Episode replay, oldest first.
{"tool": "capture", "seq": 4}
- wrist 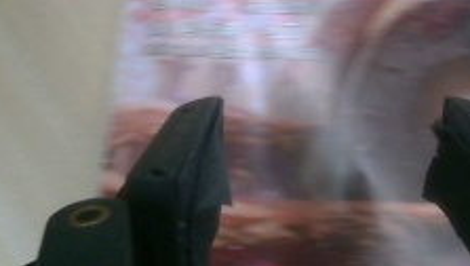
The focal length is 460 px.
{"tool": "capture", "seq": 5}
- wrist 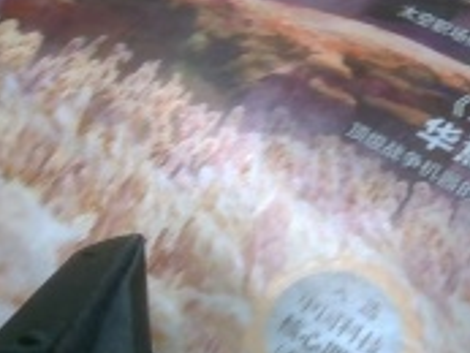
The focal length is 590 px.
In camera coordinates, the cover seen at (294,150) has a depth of 12.4 centimetres.
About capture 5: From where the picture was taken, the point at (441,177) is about 11.5 centimetres away.
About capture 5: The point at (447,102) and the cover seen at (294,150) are 3.4 centimetres apart.
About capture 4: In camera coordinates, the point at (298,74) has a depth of 15.2 centimetres.
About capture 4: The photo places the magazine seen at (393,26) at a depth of 15.5 centimetres.
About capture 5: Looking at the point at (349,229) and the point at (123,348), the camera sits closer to the point at (123,348).
